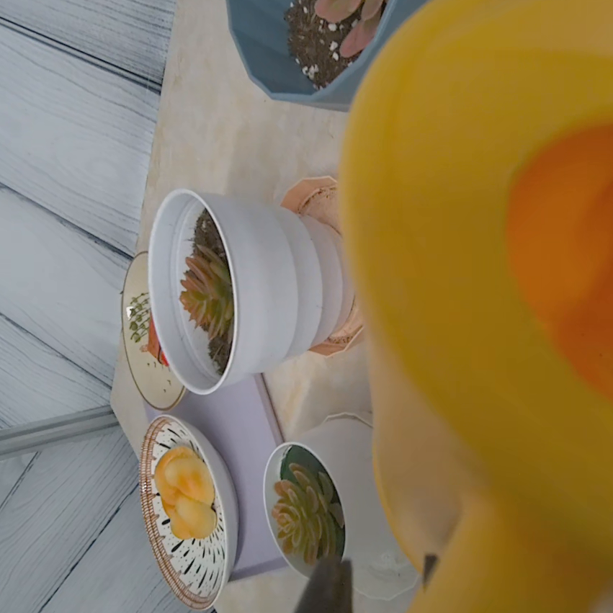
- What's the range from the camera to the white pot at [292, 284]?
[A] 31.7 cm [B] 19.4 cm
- [A]
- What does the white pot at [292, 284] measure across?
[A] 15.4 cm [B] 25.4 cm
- [A]
